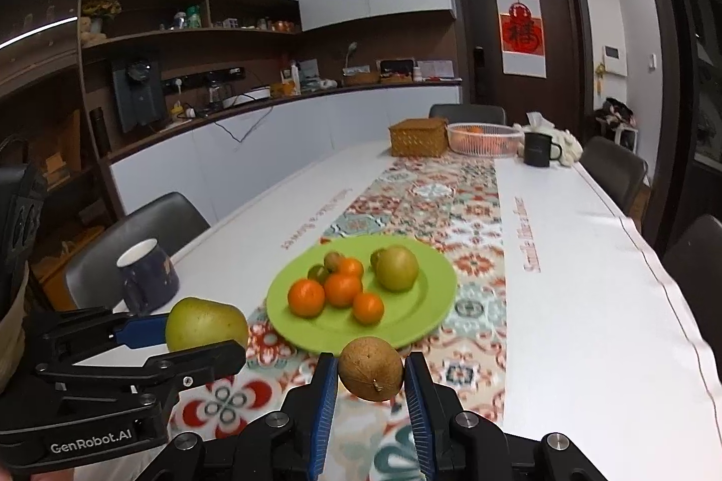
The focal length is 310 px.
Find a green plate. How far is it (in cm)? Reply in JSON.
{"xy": [415, 312], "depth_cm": 31.3}
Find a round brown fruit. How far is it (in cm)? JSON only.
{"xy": [370, 366], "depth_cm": 11.1}
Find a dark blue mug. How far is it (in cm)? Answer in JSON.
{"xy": [147, 269], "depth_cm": 35.4}
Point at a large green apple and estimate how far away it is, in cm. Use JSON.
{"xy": [194, 323], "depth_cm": 14.0}
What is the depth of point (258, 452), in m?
0.06
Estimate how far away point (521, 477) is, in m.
0.06
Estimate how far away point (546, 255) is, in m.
0.39
